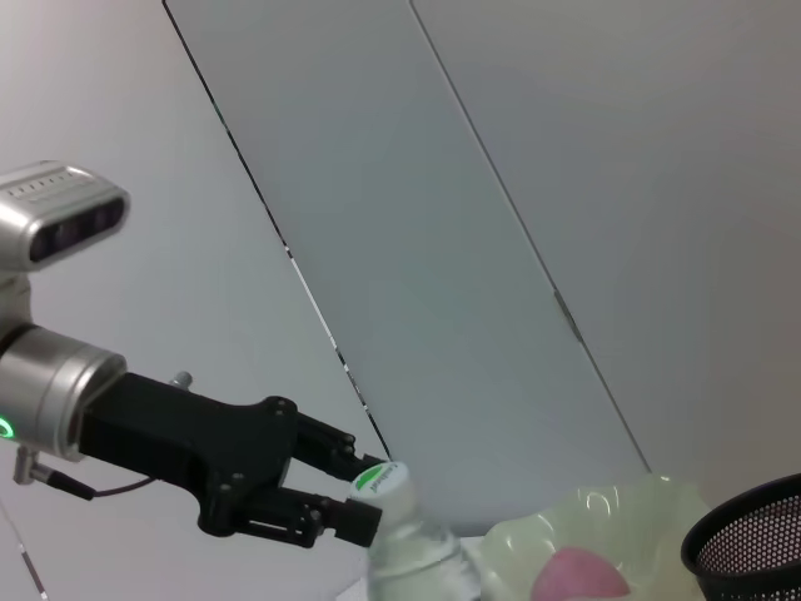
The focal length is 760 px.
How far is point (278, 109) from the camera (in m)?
0.855
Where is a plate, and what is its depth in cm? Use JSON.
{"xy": [626, 520], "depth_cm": 57.3}
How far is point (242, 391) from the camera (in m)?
0.889
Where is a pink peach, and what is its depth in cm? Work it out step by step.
Location: (578, 579)
Opposite edges: (538, 574), (620, 574)
Size in pixels = 620 − 538 = 82 px
True size ≈ 5.3 cm
Depth = focal length × true size ÷ size in pixels = 760 × 5.3 ÷ 82 = 49.1 cm
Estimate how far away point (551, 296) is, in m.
0.633
